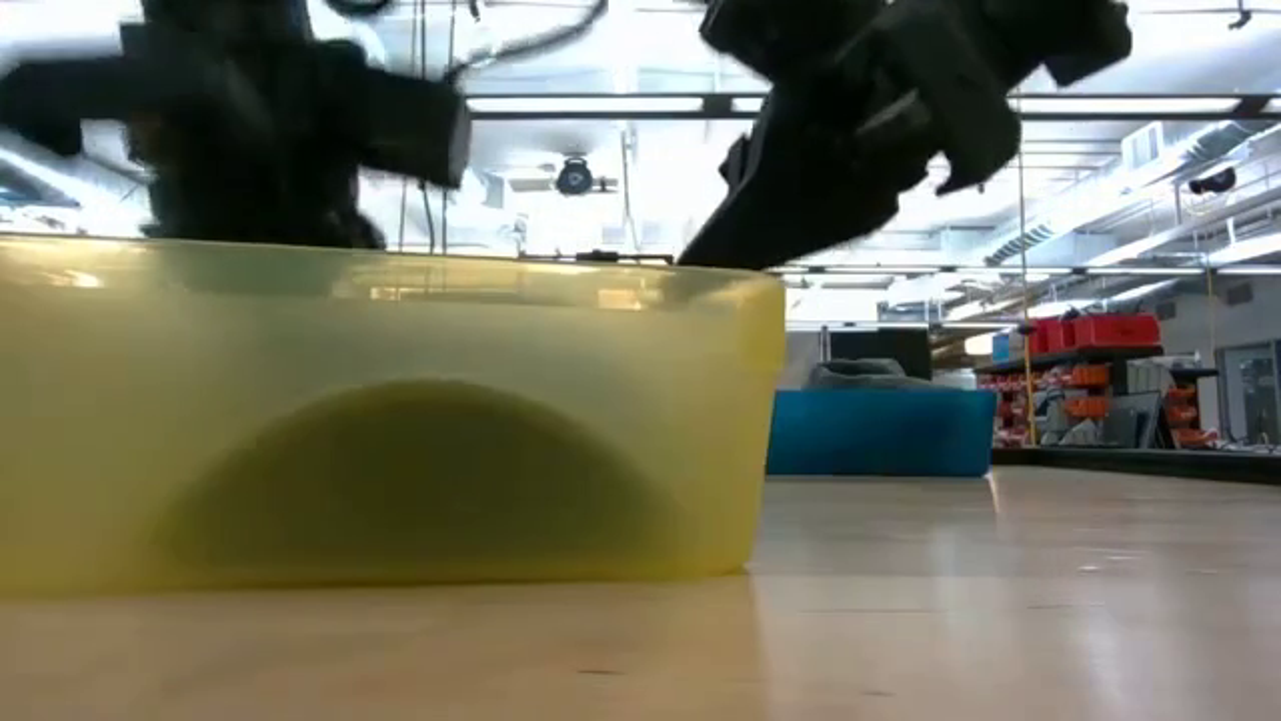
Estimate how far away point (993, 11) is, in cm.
24.6
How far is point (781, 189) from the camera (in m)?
0.256
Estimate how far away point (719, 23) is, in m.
0.268
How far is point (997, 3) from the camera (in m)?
0.246
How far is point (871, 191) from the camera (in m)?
0.238
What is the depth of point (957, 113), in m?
0.179
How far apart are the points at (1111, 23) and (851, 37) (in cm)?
16.0
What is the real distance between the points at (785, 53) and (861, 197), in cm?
7.2
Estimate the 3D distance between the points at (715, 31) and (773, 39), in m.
0.030
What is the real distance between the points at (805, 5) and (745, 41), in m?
0.037
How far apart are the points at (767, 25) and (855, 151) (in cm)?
6.4
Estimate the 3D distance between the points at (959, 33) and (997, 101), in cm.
2.1
